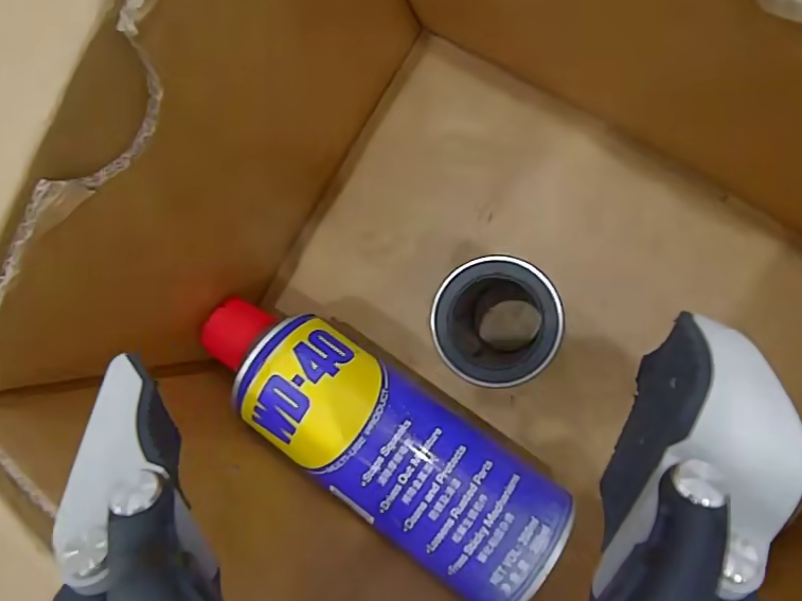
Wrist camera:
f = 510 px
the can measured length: 0.157 m
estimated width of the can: 0.061 m
